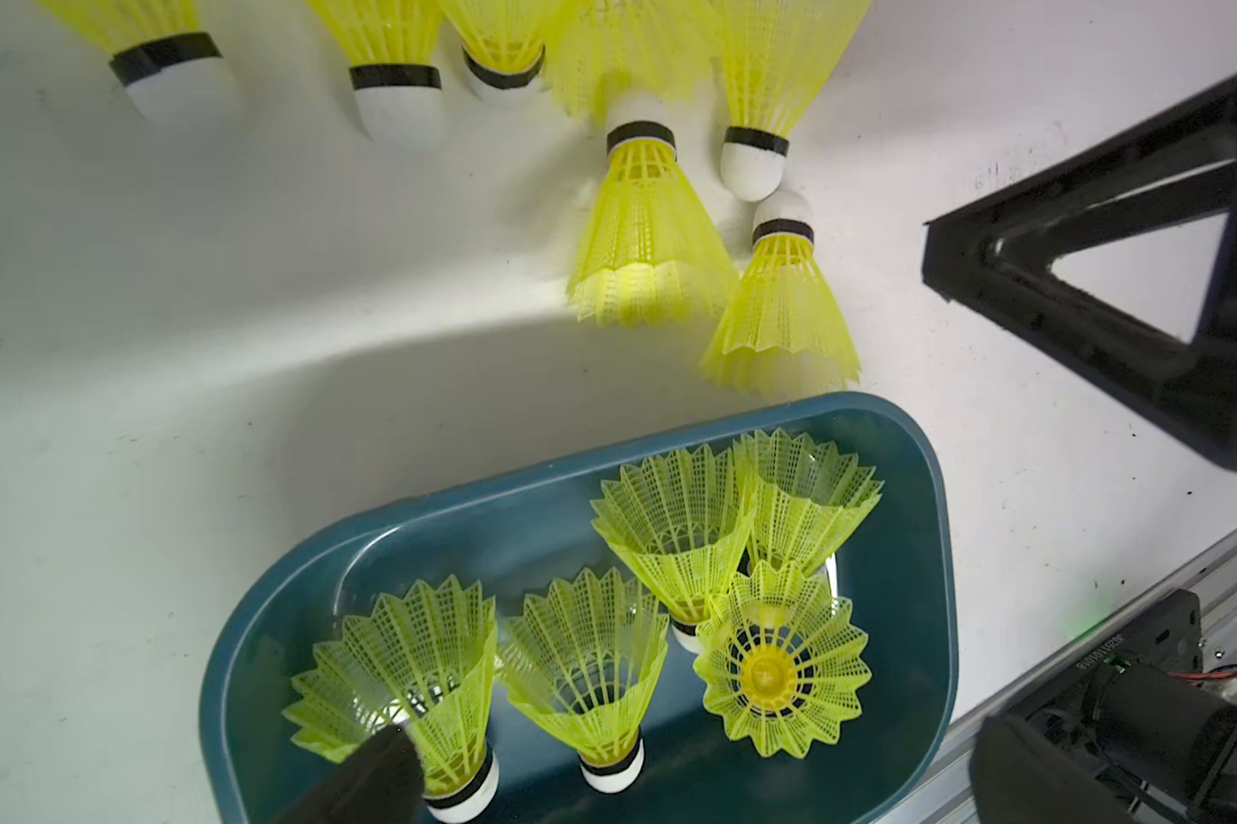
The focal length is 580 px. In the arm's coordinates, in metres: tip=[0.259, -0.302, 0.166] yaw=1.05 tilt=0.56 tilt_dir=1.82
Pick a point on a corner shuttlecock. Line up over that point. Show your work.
Corner shuttlecock: pixel (784, 671)
Spot straight below the gripper: (551, 522)
Offset right in the image ≈ 0.082 m
Offset up in the image ≈ -0.054 m
Image right, in the arm's axes = (cos(yaw), sin(yaw)) = (cos(1.05), sin(1.05)) = (0.498, 0.867)
Image up, in the arm's axes = (-sin(yaw), cos(yaw)) = (-0.867, 0.498)
Move = offset right × image right + offset up × image up = 0.082 × (0.498, 0.867) + (-0.054) × (-0.867, 0.498) = (0.088, 0.044) m
New position = tip + move = (0.259, -0.302) + (0.088, 0.044) = (0.347, -0.258) m
Length of the move = √(0.088² + 0.044²) = 0.098 m
Lined up to begin with (within 0.02 m)? 0.098 ≥ 0.02, so no
